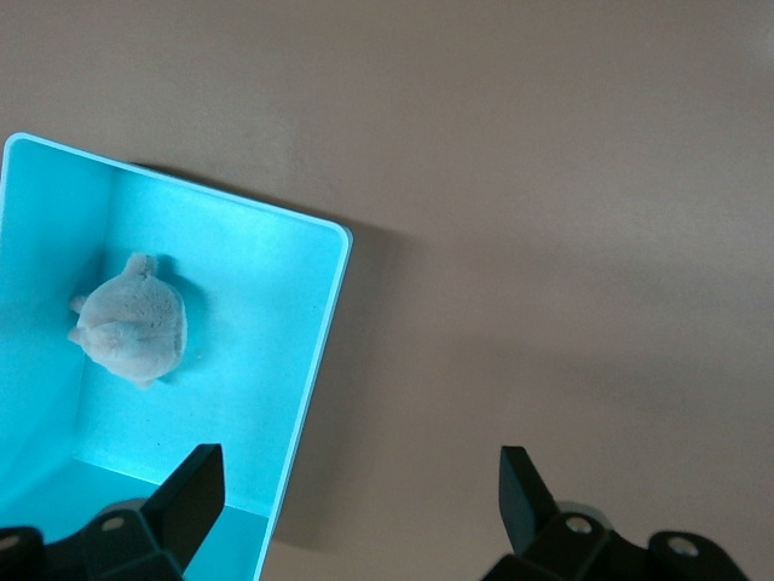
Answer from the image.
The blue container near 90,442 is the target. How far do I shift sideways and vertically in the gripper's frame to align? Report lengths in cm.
29.1 left, then 11.1 down
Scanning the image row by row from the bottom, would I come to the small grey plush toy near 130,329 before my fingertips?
No.
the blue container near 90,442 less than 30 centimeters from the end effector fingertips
No.
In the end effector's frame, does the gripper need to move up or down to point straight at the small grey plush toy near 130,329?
up
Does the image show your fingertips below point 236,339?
Yes.
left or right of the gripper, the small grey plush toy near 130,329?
left
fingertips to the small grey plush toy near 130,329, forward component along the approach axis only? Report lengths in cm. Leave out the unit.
18.8
